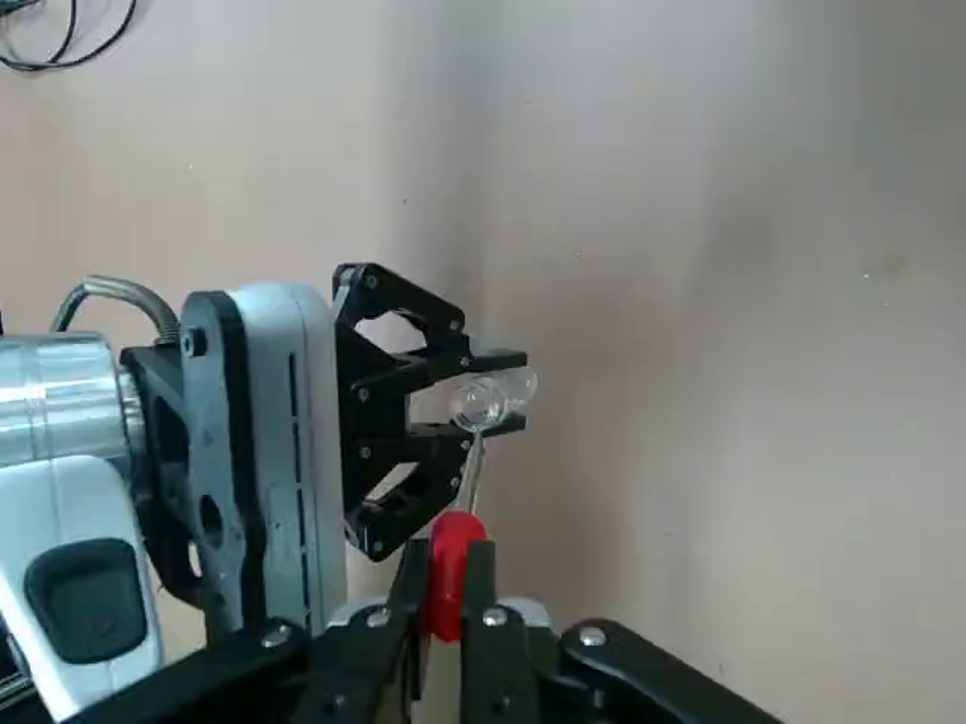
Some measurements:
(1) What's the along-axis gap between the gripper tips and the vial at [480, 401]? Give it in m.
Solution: 0.135 meters in the pointing direction.
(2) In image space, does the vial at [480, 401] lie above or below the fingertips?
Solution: In the photo, the vial at [480, 401] is above the fingertips.
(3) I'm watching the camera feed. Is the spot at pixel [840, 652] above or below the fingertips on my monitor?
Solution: The spot at pixel [840, 652] appears below the fingertips in the picture.
